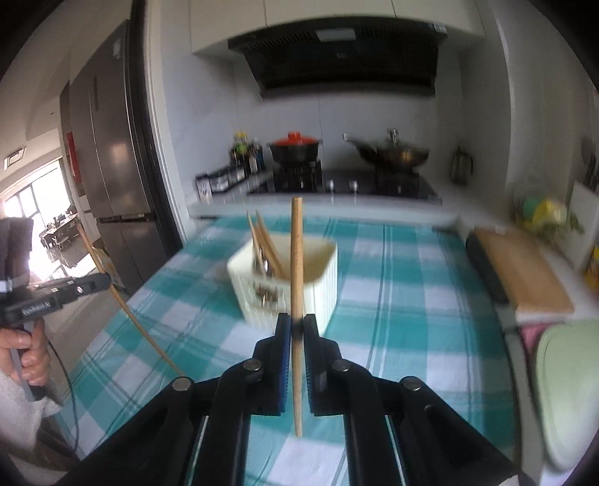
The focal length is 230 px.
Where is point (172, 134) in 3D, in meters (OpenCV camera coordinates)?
(-0.515, -0.517, 0.755)

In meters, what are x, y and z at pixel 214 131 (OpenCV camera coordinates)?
(-0.417, -0.653, 0.999)

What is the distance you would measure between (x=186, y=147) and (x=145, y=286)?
0.650 m

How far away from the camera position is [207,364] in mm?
348

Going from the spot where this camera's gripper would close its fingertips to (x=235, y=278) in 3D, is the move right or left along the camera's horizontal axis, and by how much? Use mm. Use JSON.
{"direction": "left", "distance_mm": 98}

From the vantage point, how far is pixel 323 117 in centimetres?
106.3

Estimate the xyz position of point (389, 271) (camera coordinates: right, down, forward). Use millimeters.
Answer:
(223, 32, 510)

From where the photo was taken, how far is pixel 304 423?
256mm

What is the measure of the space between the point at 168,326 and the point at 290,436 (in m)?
0.336

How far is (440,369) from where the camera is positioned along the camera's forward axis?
285mm

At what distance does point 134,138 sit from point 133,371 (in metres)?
0.924

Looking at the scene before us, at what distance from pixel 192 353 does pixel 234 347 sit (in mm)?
85

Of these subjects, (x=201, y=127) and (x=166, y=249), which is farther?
(x=166, y=249)

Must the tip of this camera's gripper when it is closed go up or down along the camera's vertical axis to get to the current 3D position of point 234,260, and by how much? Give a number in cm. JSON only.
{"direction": "up", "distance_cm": 3.2}

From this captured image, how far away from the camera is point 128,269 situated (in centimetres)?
129.4

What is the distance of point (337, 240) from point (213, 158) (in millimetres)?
805

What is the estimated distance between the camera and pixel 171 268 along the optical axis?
2.001 ft

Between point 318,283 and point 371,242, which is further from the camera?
point 371,242

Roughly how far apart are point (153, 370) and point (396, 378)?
1.373 feet

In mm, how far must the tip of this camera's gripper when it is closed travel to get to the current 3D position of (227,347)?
305

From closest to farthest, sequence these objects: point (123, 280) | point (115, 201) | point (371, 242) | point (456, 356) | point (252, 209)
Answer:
point (456, 356) < point (371, 242) < point (252, 209) < point (115, 201) < point (123, 280)

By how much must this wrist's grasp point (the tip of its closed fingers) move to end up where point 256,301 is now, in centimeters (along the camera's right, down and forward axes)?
(-6.6, 3.6, 24.1)

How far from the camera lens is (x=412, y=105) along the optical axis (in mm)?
870

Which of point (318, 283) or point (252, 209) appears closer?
point (318, 283)

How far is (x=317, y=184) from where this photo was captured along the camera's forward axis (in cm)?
93.7

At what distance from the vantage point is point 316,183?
3.077 ft

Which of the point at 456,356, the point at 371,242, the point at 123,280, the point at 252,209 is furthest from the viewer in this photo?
the point at 123,280
